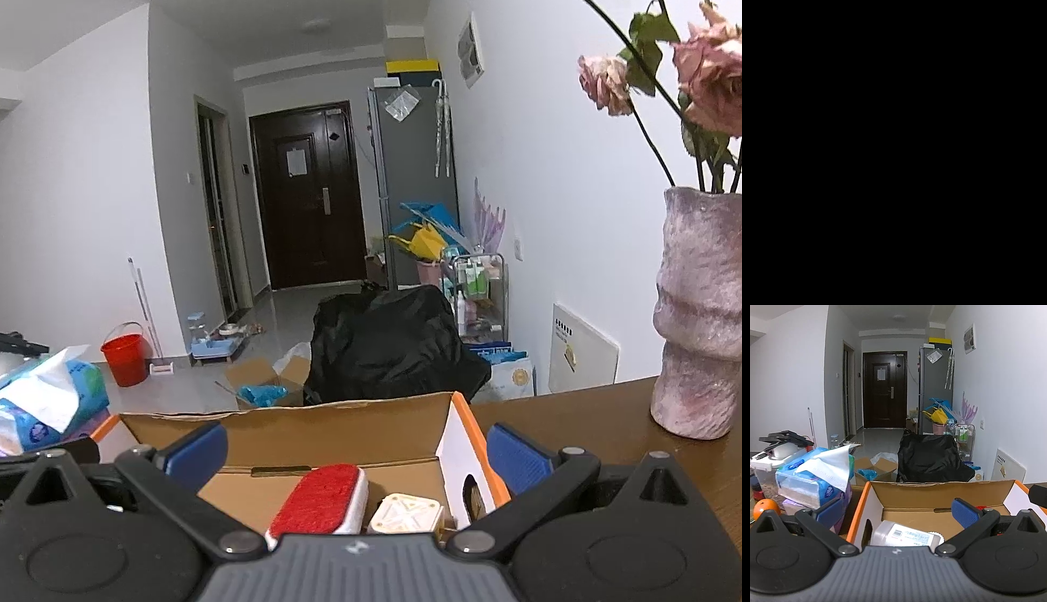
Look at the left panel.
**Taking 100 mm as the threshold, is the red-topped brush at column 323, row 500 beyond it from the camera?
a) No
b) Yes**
b)

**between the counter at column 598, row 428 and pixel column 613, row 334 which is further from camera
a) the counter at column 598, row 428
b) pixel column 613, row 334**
b)

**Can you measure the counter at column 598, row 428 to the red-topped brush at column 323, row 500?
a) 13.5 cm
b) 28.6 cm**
b)

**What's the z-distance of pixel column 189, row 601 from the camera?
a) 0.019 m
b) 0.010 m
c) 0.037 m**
c)

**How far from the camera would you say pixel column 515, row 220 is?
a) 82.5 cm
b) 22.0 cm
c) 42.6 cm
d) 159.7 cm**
d)

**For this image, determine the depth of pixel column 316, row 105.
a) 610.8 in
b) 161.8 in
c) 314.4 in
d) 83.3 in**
b)

